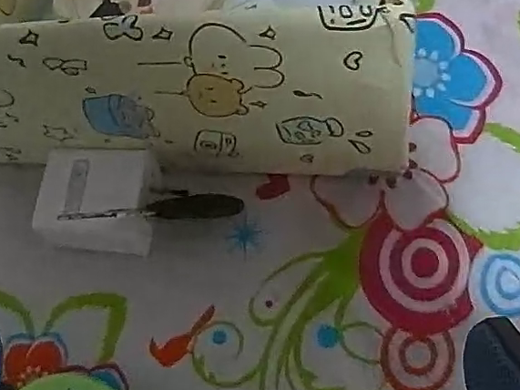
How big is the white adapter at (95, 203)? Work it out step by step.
Real size ≈ 4.1 cm
Edges: (90, 249), (102, 151)
Size in pixels = √((102 − 90)² + (249 − 151)²) = 99 px
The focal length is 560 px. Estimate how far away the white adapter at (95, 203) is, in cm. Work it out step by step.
Depth = focal length × real size ÷ size in pixels = 560 × 4.1 ÷ 99 = 23.2 cm
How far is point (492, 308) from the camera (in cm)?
20.1
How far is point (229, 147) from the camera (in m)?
0.216
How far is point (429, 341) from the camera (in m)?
0.199
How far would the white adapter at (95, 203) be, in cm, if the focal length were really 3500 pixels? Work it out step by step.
Depth = focal length × real size ÷ size in pixels = 3500 × 4.1 ÷ 99 = 144.9 cm
